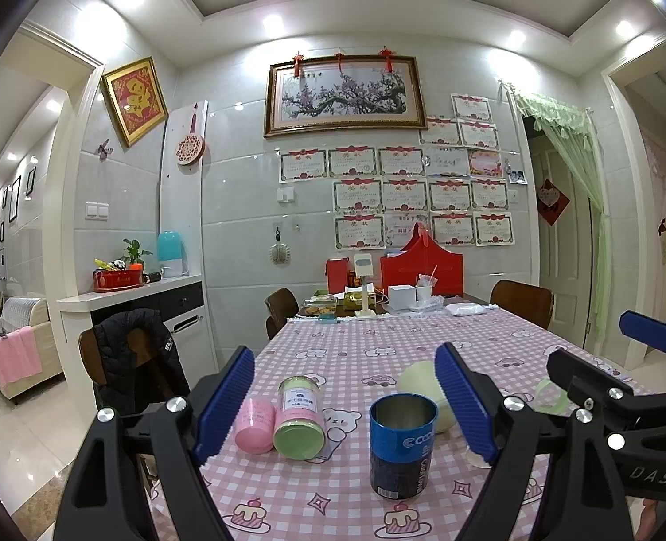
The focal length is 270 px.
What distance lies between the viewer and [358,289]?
3.809 ft

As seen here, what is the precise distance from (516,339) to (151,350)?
1.25m

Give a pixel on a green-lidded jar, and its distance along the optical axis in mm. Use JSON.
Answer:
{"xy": [299, 417], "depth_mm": 298}

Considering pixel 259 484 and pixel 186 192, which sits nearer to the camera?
pixel 259 484

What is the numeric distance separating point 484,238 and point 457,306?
2.431 feet

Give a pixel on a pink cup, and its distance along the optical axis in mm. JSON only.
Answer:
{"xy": [254, 425], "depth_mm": 298}

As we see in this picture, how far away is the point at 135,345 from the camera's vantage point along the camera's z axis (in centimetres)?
79.6

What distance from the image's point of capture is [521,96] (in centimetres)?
129.9

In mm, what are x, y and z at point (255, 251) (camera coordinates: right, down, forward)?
(-454, -109, 1547)

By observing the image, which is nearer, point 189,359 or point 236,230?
point 189,359

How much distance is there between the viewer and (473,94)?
135.8 centimetres

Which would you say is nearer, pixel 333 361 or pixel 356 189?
pixel 333 361

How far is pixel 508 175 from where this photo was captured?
1.39 m

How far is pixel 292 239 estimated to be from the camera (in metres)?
1.52

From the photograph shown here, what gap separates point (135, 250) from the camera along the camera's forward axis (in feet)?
3.87

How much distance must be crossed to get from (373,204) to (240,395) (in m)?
1.46

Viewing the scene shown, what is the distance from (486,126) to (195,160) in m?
1.87

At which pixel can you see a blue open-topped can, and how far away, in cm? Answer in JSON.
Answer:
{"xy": [403, 444], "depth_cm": 19.7}

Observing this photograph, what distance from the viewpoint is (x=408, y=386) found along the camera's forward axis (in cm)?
37.3

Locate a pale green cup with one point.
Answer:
(422, 389)

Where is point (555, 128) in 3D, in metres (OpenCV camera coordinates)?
(1.613, -1.059, 1.292)
